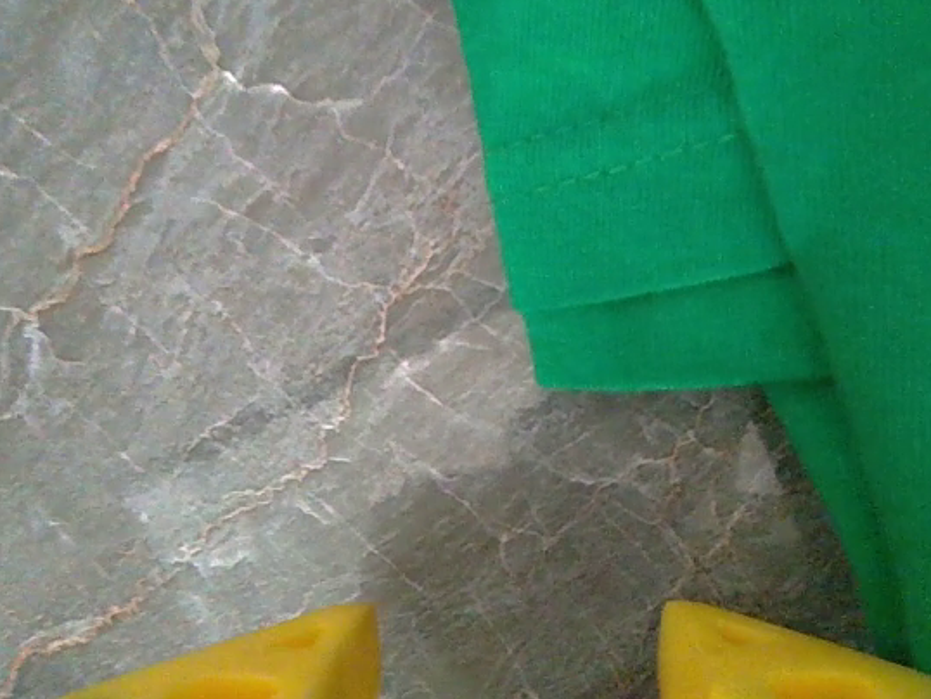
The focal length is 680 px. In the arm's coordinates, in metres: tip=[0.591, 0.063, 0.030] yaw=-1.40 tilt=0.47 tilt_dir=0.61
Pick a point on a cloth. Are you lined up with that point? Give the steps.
Cloth: at (779, 180)
Going straight down, the gripper lands at: (526, 618)
Error right in the picture ≈ 0.030 m
Error up in the picture ≈ 0.054 m
Picture right, in the arm's axes = (cos(yaw), sin(yaw)) = (cos(-1.40), sin(-1.40)) = (0.170, -0.985)
Picture up, in the arm's axes = (-sin(yaw), cos(yaw)) = (0.985, 0.170)
Move = error right · picture right + error up · picture up = 0.030 · (0.170, -0.985) + 0.054 · (0.985, 0.170) = (0.058, -0.020) m
Goal = tip + move = (0.591, 0.063) + (0.058, -0.020) = (0.649, 0.043) m
Length of the move = √(0.058² + (-0.020)²) = 0.061 m
Lined up (within 0.02 m)? 0.061 ≥ 0.02, so no
